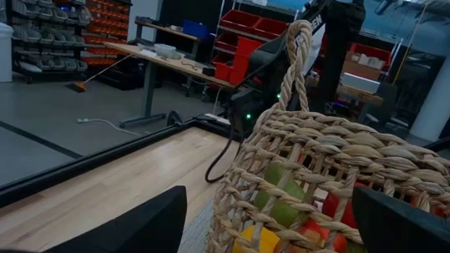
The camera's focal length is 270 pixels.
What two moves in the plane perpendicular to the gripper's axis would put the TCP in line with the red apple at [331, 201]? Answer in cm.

4 centimeters to the right, then 4 centimeters down

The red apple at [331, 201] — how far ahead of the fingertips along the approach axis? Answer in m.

0.06 meters

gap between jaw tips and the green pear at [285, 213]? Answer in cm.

8 centimeters

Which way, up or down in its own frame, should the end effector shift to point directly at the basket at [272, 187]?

down

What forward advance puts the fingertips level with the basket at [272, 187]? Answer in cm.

8 centimeters

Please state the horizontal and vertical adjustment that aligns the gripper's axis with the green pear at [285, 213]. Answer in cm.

1 centimeter to the right, 5 centimeters down

